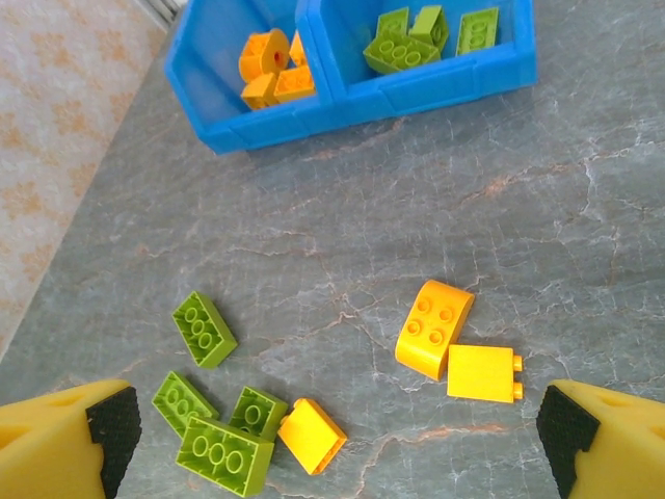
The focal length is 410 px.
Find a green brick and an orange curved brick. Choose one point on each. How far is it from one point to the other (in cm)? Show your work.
Green brick: pixel (204, 329), depth ≈ 34.7 cm
Orange curved brick: pixel (434, 329), depth ≈ 26.5 cm
Gap in the image plane ≈ 17.8 cm
Depth gap = 34.7 - 26.5 = 8.2 cm
Distance = sqrt(gap in the image plane^2 + depth gap^2) = sqrt(17.8^2 + 8.2^2) = 19.6 cm
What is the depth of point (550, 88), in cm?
31.8
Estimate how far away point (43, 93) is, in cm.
58.1
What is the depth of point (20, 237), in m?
0.575
